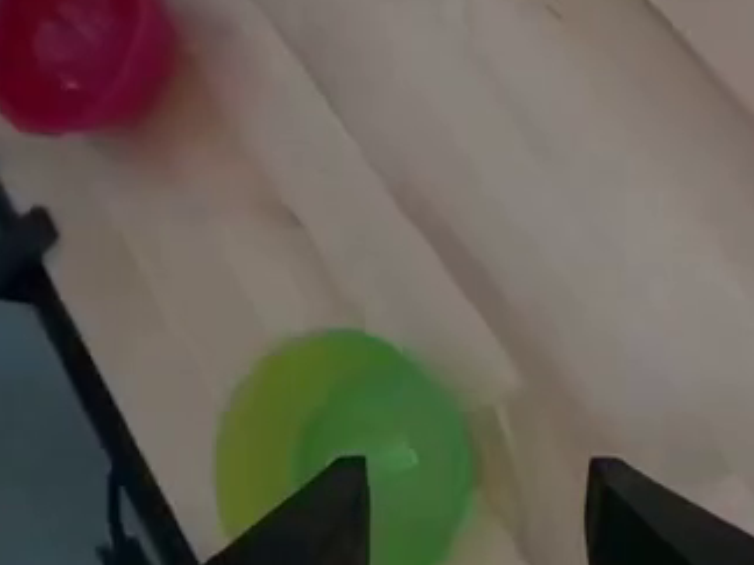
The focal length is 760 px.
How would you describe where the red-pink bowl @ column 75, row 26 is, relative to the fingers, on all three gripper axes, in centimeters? Left by 19.3cm, up by 7.7cm and forward by 35.1cm
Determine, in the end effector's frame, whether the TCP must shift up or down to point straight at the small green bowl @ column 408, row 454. Down
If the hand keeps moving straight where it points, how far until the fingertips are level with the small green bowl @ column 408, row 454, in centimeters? 20.8cm
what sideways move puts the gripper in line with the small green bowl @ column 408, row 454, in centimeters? Left by 1.0cm
